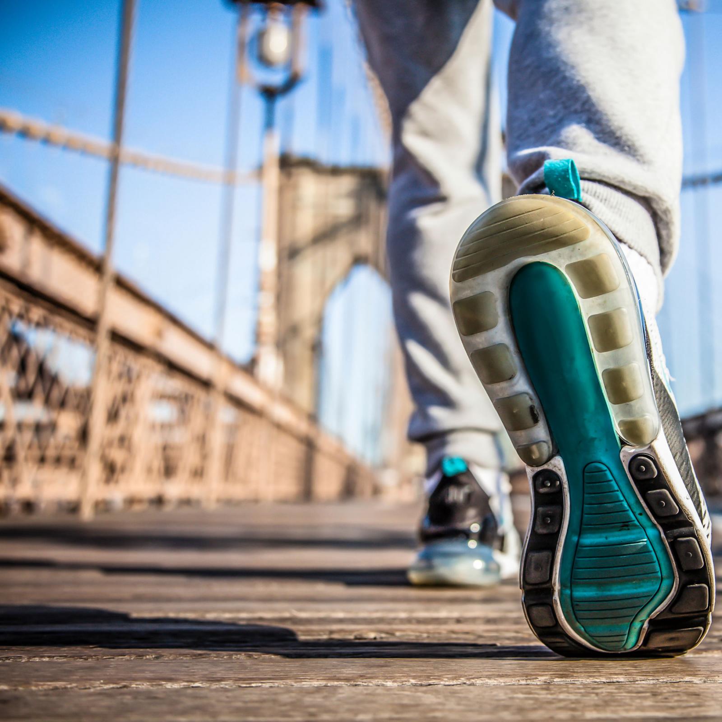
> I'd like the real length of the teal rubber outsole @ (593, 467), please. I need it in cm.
approx. 22.9 cm
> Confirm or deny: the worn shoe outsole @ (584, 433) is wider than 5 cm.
yep
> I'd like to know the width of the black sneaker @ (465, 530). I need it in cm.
approx. 11.0 cm
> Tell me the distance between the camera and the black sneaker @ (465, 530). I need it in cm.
approx. 117.4 cm
